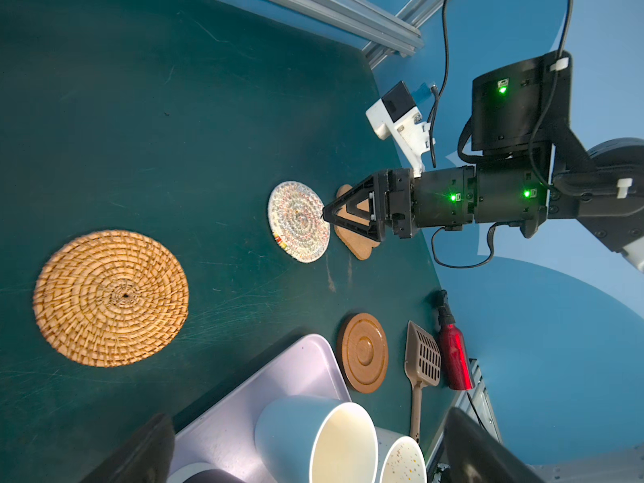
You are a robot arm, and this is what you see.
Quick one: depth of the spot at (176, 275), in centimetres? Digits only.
24.7
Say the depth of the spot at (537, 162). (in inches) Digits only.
10.0
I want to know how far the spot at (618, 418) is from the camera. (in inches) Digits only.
20.8
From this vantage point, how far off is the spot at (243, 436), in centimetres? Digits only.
25.5
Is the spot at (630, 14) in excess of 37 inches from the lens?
no
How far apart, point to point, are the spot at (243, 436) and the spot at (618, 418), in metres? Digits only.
0.724
